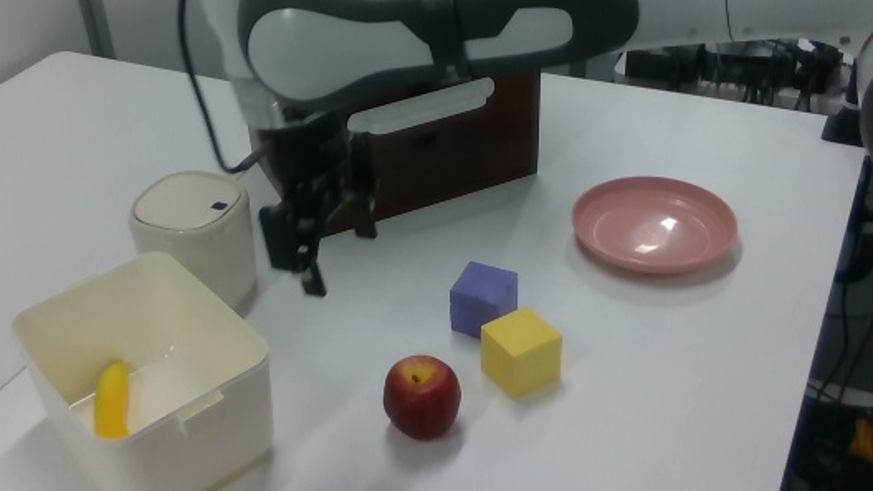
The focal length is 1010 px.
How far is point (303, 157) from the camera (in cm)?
82.2
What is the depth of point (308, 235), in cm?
85.9
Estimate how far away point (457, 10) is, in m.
0.611
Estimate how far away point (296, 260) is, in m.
0.842
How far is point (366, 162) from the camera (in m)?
0.919
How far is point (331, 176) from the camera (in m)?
0.873
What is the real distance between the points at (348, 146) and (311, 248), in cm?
9.3
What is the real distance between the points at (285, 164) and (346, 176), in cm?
7.0
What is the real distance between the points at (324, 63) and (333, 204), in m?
0.253
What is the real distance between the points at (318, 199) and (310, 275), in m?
0.067
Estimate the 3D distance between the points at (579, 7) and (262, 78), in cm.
21.0
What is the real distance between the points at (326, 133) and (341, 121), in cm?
2.2
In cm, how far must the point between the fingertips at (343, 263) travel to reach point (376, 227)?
4.8
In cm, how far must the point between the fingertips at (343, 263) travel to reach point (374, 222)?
5.0
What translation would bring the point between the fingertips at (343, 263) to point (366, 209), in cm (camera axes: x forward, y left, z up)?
0.8, -2.1, 5.0
